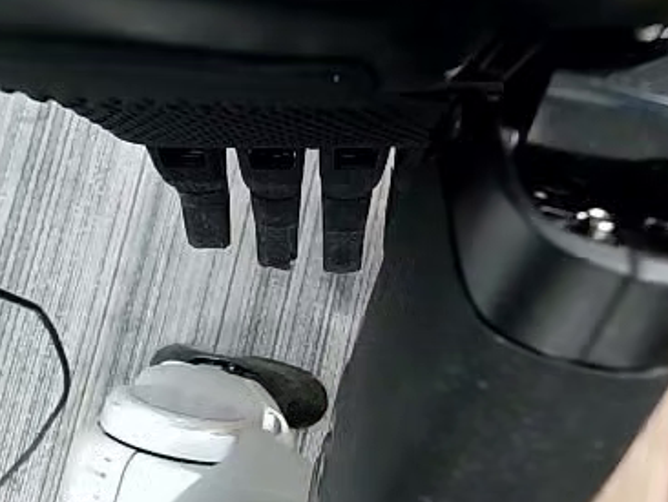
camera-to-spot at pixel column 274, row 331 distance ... 23.7 in
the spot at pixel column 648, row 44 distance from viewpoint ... 2.1 in
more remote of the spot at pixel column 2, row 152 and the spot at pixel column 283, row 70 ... the spot at pixel column 2, row 152
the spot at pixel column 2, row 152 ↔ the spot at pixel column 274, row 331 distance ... 13.7 in
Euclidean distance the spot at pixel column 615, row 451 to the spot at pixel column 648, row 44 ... 1.7 in
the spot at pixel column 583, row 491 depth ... 2.5 in
